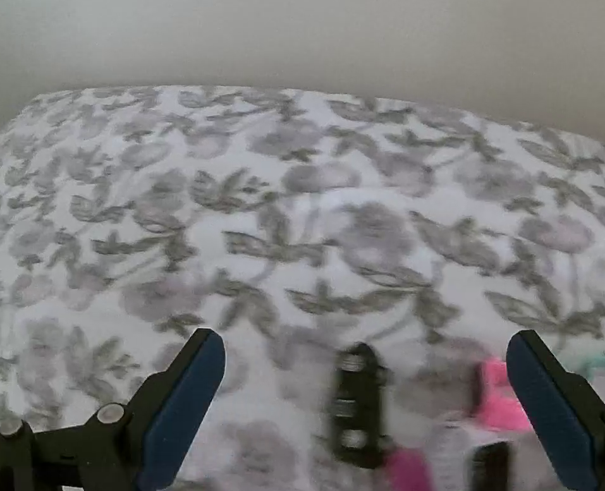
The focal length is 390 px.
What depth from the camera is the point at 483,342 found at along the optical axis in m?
0.231

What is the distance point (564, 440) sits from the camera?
0.063 meters

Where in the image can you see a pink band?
(501, 395)

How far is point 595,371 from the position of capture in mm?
189

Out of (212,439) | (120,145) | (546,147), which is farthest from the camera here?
(120,145)

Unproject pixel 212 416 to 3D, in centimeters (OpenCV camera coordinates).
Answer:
(-6.1, 11.0, 23.0)

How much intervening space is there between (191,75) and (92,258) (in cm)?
31.7

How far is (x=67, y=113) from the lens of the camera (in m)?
0.526

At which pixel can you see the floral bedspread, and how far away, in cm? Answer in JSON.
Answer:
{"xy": [239, 206], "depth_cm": 33.9}

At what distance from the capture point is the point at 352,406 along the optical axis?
0.194m

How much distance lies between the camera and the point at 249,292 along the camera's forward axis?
0.931 feet

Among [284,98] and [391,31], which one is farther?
[284,98]

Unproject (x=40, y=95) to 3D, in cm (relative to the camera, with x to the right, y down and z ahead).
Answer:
(-54.8, -29.0, 61.8)

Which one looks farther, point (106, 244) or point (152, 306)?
point (106, 244)

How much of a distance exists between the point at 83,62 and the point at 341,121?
50.7 cm

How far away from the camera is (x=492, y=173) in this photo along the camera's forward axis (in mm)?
322

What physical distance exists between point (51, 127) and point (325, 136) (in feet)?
1.499

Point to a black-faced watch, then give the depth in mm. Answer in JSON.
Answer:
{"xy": [485, 481], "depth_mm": 149}

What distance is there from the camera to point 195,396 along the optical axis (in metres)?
0.092

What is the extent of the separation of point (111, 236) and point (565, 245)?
403mm
